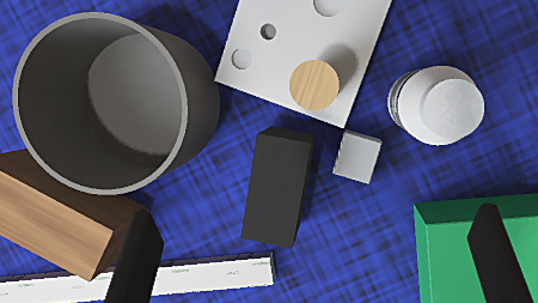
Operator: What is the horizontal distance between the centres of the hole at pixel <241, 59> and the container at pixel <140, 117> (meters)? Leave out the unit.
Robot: 0.087
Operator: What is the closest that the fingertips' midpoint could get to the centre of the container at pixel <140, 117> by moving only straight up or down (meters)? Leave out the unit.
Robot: 0.143
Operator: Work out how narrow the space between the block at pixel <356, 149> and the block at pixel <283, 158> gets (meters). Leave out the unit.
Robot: 0.017
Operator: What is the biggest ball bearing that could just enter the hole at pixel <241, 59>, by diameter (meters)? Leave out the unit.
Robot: 0.014
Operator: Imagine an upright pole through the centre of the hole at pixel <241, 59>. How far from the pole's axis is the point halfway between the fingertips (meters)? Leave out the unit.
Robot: 0.080
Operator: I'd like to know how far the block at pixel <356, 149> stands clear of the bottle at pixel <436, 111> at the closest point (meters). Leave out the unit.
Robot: 0.017
